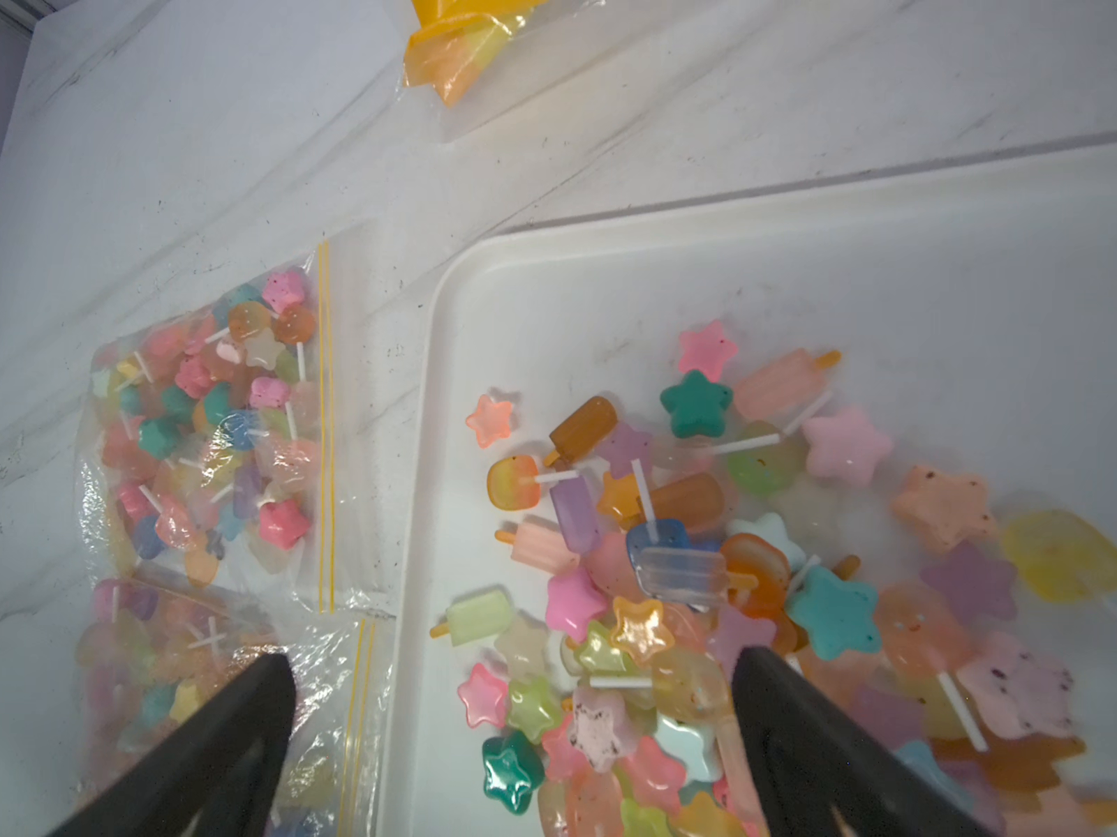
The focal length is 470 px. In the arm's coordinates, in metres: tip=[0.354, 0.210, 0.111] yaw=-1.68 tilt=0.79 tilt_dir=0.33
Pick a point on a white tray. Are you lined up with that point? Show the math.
White tray: at (993, 286)
Spot straight below the gripper: (596, 613)
Error right in the image ~ 0.128 m
Error up in the image ~ 0.098 m
Image right, in the arm's axes = (cos(yaw), sin(yaw)) = (cos(-1.68), sin(-1.68)) = (-0.109, -0.994)
Image up, in the arm's axes = (-sin(yaw), cos(yaw)) = (0.994, -0.109)
Move = error right * image right + error up * image up = 0.128 * (-0.109, -0.994) + 0.098 * (0.994, -0.109) = (0.083, -0.138) m
New position = tip + move = (0.354, 0.210) + (0.083, -0.138) = (0.437, 0.072) m
Length of the move = sqrt(0.083**2 + (-0.138)**2) = 0.161 m
Lined up (within 0.02 m)? 0.161 >= 0.02, so no
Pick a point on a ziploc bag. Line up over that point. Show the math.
Ziploc bag: at (169, 640)
Spot straight below the gripper: (596, 613)
Error right in the image ~ -0.230 m
Error up in the image ~ -0.028 m
Image right, in the arm's axes = (cos(yaw), sin(yaw)) = (cos(-1.68), sin(-1.68)) = (-0.109, -0.994)
Image up, in the arm's axes = (-sin(yaw), cos(yaw)) = (0.994, -0.109)
Move = error right * image right + error up * image up = -0.230 * (-0.109, -0.994) + (-0.028) * (0.994, -0.109) = (-0.003, 0.232) m
New position = tip + move = (0.354, 0.210) + (-0.003, 0.232) = (0.351, 0.442) m
Length of the move = sqrt((-0.003)**2 + 0.232**2) = 0.232 m
Lined up already (within 0.02 m)? 0.232 >= 0.02, so no
